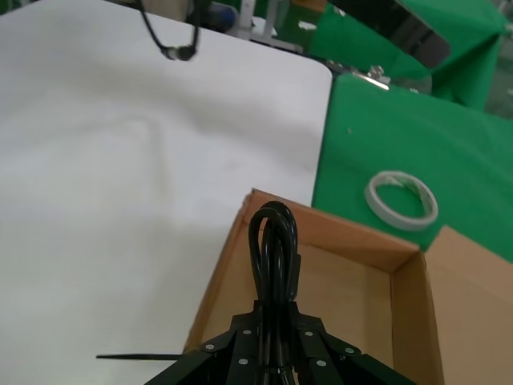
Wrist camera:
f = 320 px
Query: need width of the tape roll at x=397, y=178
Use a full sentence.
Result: A grasp on the tape roll at x=397, y=178 requires a jaw opening of about 0.09 meters.
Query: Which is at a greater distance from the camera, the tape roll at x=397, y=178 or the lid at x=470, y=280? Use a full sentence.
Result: Between the lid at x=470, y=280 and the tape roll at x=397, y=178, the one that lies farther from the camera is the tape roll.
